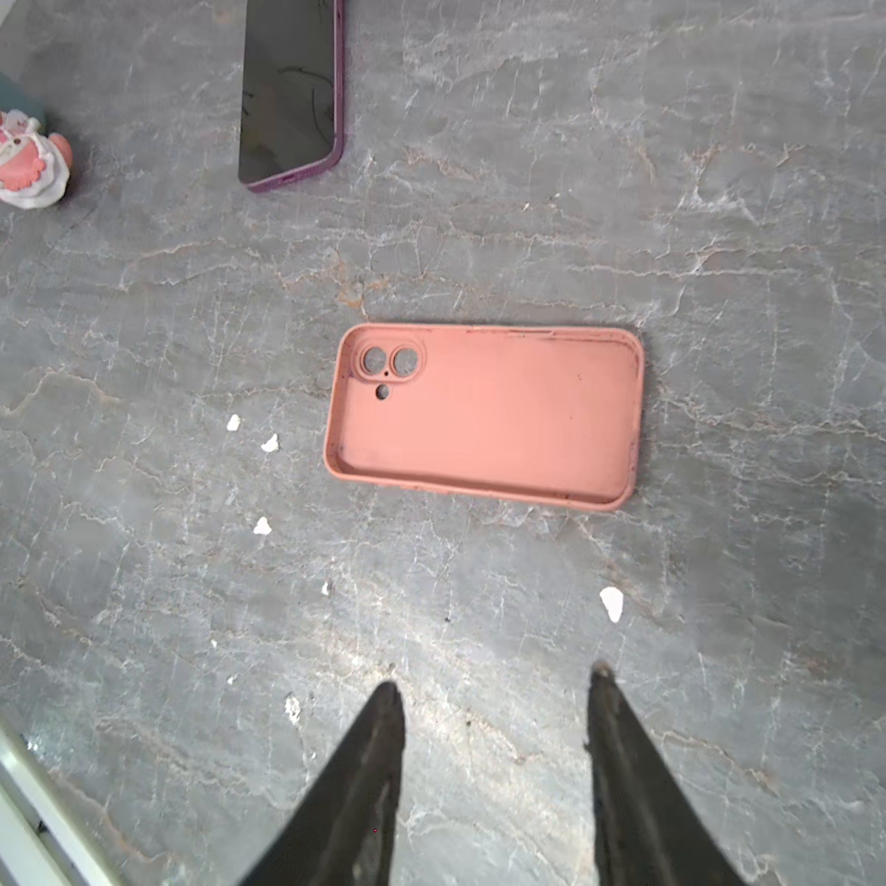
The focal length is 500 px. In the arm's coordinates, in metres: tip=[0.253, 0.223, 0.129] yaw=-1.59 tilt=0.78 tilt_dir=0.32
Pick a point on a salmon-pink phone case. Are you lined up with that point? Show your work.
Salmon-pink phone case: at (480, 410)
Spot straight below the gripper: (580, 632)
Error right in the picture ≈ -0.042 m
Error up in the picture ≈ 0.091 m
Picture right, in the arm's axes = (cos(yaw), sin(yaw)) = (cos(-1.59), sin(-1.59)) = (-0.019, -1.000)
Picture up, in the arm's axes = (-sin(yaw), cos(yaw)) = (1.000, -0.019)
Move = error right × picture right + error up × picture up = -0.042 × (-0.019, -1.000) + 0.091 × (1.000, -0.019) = (0.092, 0.040) m
Goal = tip + move = (0.253, 0.223) + (0.092, 0.040) = (0.345, 0.263) m
Length of the move = √(0.092² + 0.040²) = 0.100 m
Lined up (within 0.02 m)? 0.100 ≥ 0.02, so no
